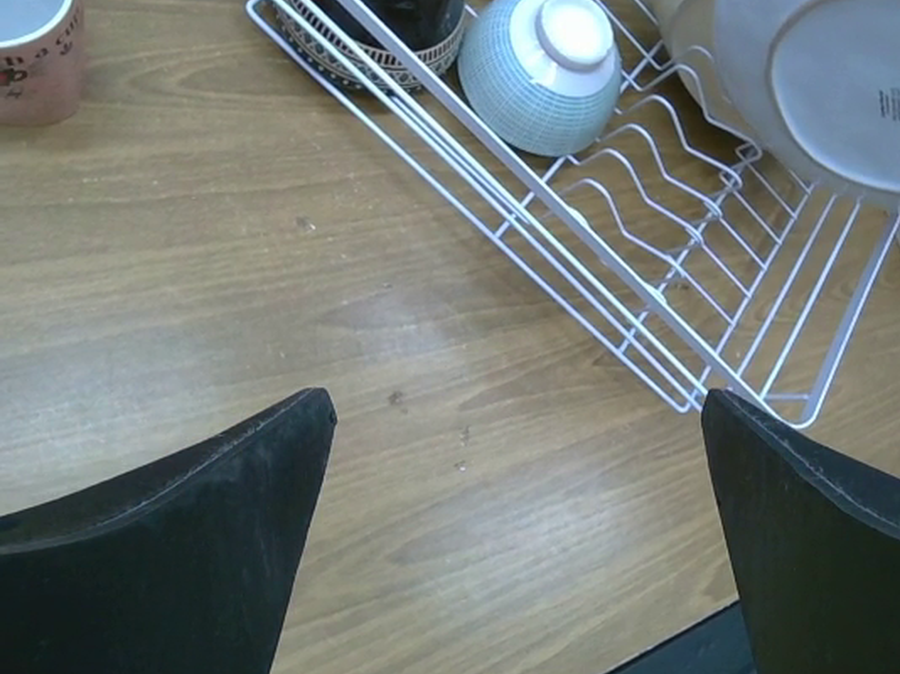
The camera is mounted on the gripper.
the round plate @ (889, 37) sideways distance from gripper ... Right: 16.4 cm
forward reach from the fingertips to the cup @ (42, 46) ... 16.7 cm
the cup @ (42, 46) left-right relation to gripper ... Left
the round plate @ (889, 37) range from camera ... 29.7 cm
